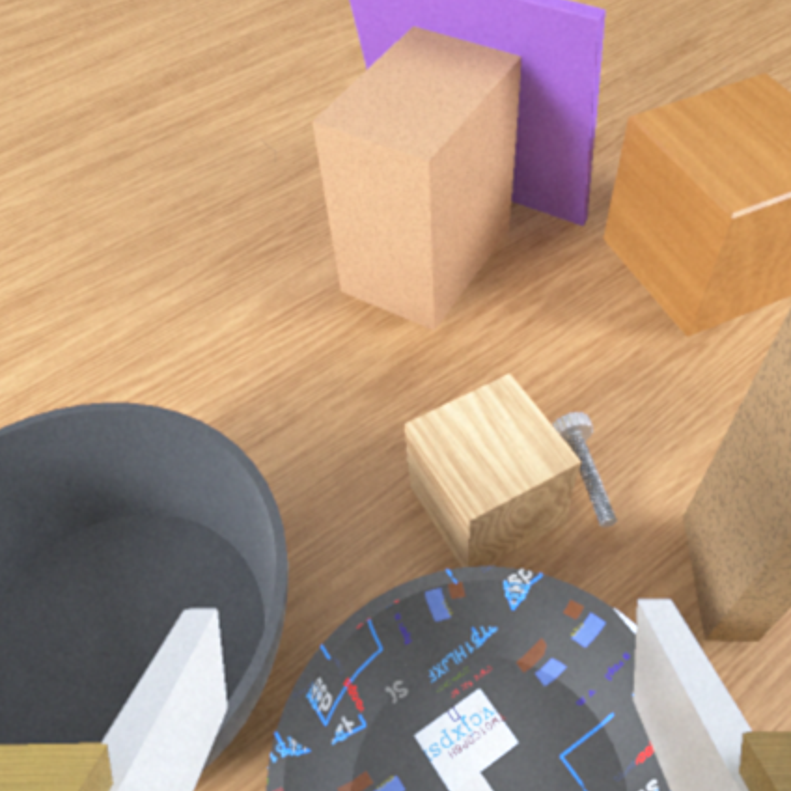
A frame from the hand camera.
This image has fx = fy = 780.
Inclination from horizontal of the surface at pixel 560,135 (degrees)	78 deg
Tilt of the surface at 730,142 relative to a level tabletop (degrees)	0 deg
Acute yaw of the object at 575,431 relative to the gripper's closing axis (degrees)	78 deg
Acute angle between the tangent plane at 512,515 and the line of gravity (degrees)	0 deg
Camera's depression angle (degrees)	54 deg
